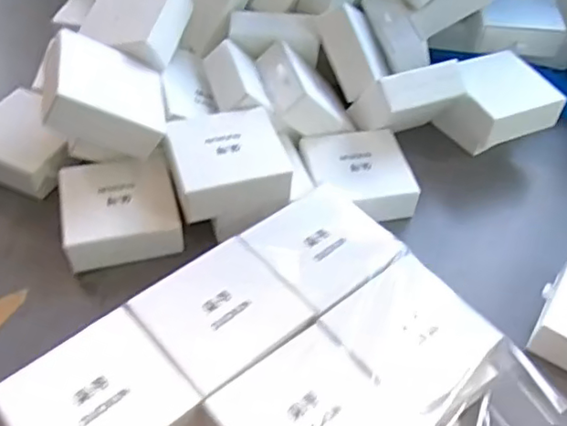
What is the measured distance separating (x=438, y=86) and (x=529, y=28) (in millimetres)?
153

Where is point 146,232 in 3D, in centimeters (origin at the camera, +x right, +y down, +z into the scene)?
(-11.6, 1.7, 51.7)

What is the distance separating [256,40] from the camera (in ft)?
2.026

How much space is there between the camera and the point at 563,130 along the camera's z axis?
65.1 centimetres

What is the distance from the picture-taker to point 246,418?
1.189 ft

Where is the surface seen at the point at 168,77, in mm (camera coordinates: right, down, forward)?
(-110, -130, 583)

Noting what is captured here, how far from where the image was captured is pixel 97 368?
1.248ft

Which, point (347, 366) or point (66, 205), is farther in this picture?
point (66, 205)

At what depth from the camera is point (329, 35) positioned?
0.620m

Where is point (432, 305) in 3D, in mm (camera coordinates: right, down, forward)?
(104, 65, 419)

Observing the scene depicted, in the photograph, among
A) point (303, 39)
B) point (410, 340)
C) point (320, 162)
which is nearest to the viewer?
point (410, 340)

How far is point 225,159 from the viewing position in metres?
0.512

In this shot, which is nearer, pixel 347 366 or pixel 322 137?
pixel 347 366

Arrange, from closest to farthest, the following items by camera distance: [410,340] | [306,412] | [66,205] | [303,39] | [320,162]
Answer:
1. [306,412]
2. [410,340]
3. [66,205]
4. [320,162]
5. [303,39]

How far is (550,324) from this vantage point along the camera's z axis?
0.464 metres

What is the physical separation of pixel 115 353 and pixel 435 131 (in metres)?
0.428

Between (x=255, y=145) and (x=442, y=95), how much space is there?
19.9 centimetres

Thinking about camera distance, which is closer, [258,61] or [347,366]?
[347,366]

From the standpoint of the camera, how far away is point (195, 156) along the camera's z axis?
511 millimetres

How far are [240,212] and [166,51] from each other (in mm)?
183

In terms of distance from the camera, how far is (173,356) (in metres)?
0.387

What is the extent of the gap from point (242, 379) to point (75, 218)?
21.9cm

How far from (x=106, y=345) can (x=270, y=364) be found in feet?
0.347
